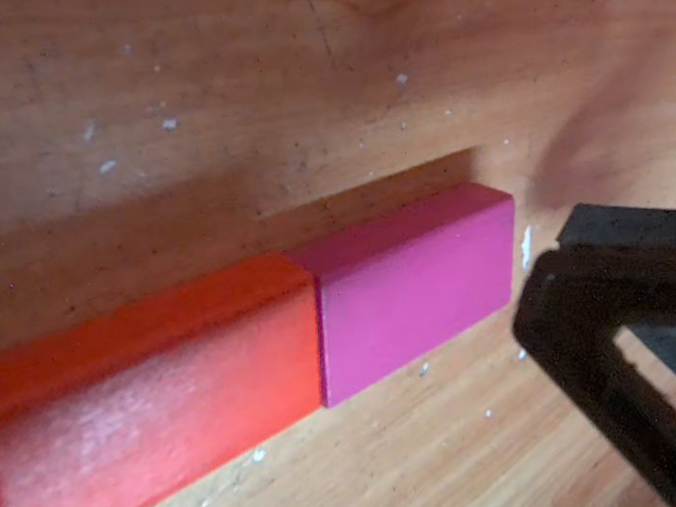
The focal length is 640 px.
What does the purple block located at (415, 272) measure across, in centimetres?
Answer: 3.0 centimetres.
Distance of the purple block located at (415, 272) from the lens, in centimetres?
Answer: 13.6 centimetres.
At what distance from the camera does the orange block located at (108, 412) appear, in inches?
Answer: 3.8 inches.
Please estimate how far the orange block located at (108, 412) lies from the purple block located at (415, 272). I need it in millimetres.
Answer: 66 millimetres.
